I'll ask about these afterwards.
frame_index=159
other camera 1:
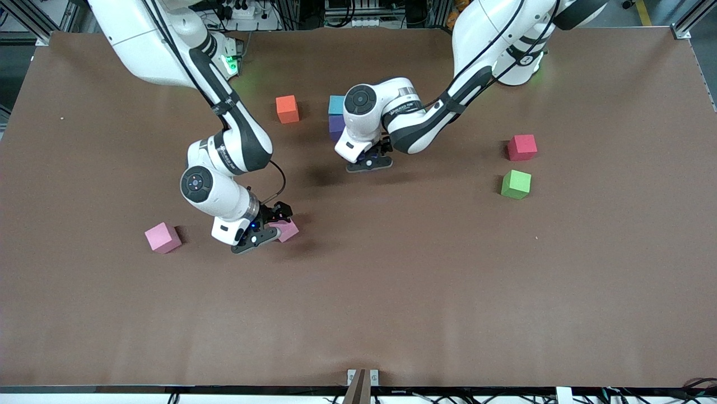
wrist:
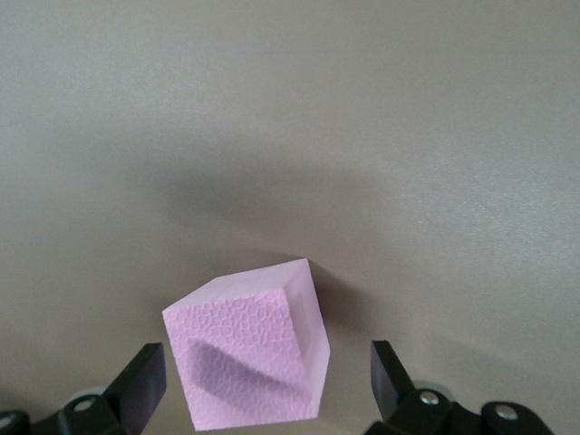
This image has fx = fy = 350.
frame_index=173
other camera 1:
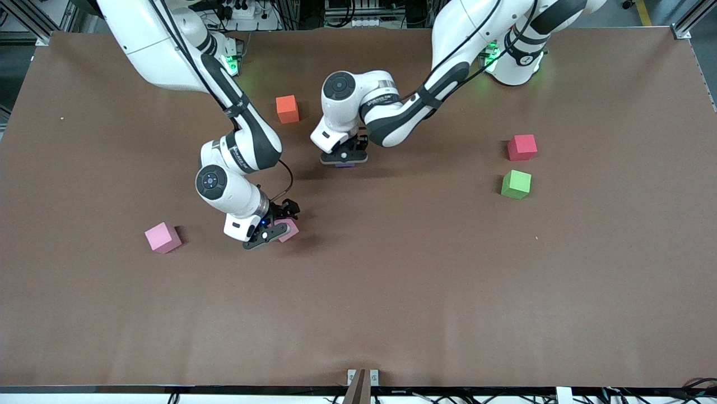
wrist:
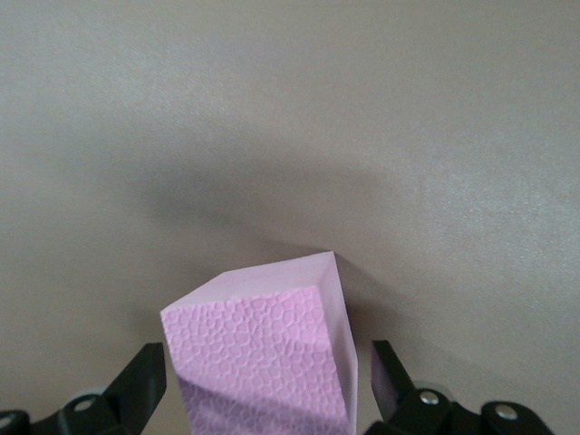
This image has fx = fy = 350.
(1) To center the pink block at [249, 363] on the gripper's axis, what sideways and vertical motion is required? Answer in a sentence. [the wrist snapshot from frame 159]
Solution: Correction is 8 mm left and 4 mm down.
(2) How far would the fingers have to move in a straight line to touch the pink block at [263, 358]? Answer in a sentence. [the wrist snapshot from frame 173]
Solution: That's about 47 mm.
